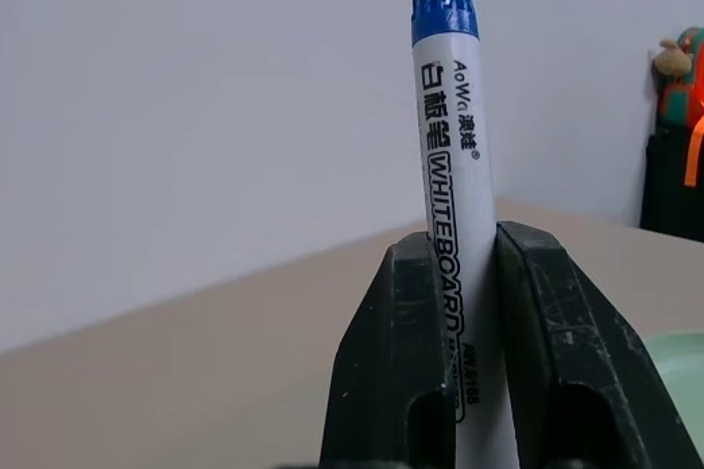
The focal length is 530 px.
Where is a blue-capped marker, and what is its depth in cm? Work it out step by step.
Pixel: (451, 103)
Opposite edges: (426, 198), (493, 191)
Size in the image = sqrt((493 - 426)**2 + (198 - 191)**2) = 67 px
Physical size ~ 1.2 cm
Distance = focal length * physical size / size in the image = 530 * 1.2 / 67 = 9.5 cm
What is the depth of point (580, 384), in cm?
6.1
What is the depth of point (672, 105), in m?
1.069
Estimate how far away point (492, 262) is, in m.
0.093
